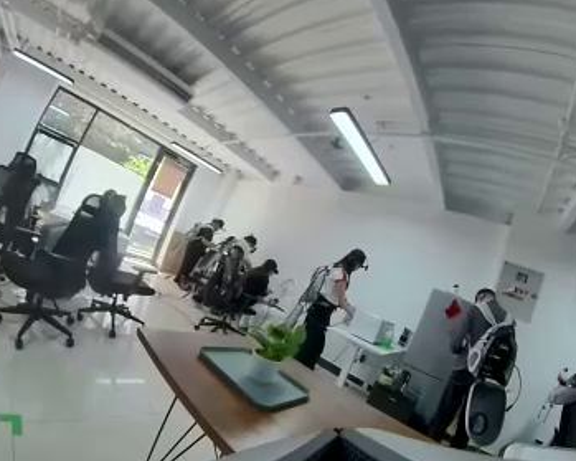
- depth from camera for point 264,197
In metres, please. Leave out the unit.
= 5.561
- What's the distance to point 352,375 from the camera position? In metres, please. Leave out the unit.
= 2.811
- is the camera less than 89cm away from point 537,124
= no
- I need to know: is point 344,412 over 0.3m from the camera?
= yes
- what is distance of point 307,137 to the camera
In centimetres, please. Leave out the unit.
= 359.2
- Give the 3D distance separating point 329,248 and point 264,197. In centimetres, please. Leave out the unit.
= 218.9
